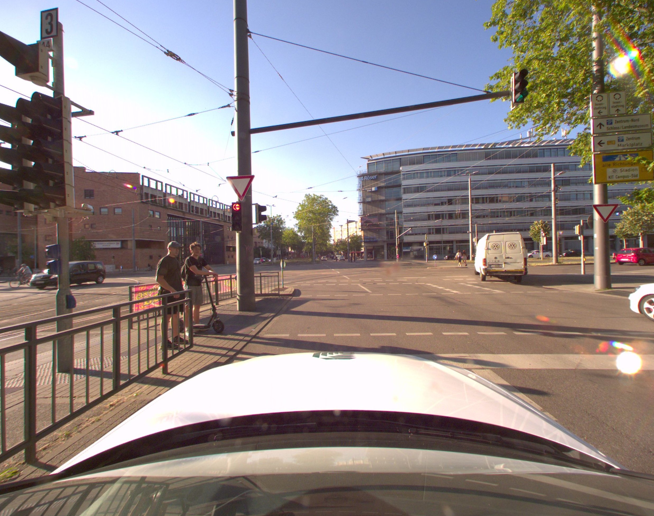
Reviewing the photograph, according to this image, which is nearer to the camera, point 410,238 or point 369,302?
point 369,302

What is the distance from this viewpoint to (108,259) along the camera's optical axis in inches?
2083

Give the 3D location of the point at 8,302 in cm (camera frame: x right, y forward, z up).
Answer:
(-1444, 1183, -197)

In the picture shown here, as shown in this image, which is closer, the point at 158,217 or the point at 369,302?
the point at 369,302

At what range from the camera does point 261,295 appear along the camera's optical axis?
10.3 m

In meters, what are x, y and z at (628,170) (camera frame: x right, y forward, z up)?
(11.72, 9.75, 3.36)

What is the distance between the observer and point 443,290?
1092 cm

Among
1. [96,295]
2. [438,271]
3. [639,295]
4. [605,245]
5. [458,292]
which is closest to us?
[639,295]

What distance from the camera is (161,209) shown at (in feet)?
196

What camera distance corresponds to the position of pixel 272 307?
7.91 meters

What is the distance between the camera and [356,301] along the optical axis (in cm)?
857

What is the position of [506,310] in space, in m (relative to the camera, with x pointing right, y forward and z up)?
(4.85, 6.89, -1.41)

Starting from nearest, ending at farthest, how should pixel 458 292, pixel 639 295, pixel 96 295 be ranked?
pixel 639 295 < pixel 458 292 < pixel 96 295

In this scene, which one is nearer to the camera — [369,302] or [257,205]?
[257,205]

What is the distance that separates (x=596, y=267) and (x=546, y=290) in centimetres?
1647

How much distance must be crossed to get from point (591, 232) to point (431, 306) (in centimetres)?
7409

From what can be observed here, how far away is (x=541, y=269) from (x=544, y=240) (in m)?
22.8

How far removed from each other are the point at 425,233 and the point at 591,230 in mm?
35754

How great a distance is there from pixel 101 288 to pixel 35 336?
1287 centimetres

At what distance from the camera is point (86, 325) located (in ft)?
22.1

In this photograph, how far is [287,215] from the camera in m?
23.6

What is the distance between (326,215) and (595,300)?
60700 mm

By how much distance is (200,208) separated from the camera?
7393 centimetres
